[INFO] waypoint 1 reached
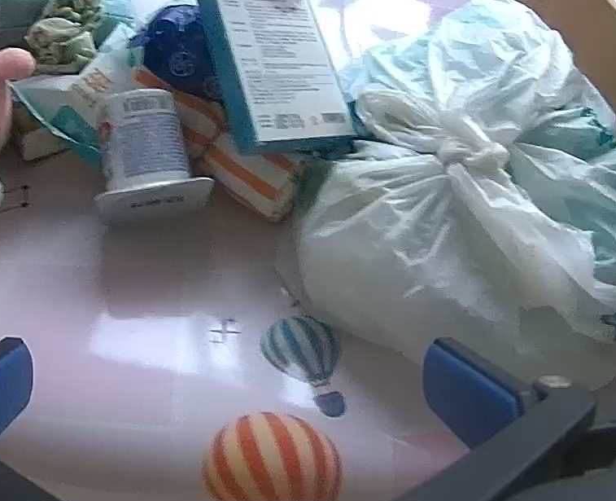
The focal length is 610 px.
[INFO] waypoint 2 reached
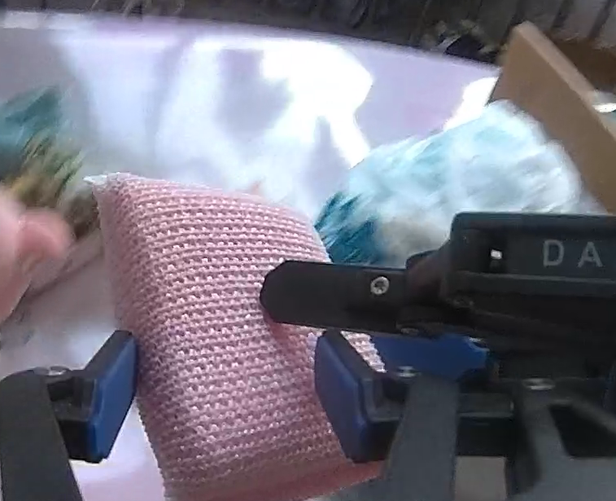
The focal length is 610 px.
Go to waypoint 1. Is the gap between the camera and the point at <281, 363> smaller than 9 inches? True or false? false
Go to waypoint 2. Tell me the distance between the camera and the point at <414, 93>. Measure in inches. 23.7
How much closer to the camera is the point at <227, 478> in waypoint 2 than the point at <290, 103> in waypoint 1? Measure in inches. 7.2
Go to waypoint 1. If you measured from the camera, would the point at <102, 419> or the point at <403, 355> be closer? point at <102, 419>
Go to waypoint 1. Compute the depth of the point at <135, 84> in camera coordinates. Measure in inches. 13.7
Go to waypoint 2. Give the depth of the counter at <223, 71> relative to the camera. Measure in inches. 21.4
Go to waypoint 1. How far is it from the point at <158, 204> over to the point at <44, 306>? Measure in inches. 3.4
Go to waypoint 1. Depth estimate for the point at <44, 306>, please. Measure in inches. 12.1
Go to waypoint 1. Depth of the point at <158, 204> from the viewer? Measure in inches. 13.4
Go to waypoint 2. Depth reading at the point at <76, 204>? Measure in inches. 13.2
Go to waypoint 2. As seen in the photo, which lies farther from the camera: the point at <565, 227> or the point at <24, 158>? point at <24, 158>
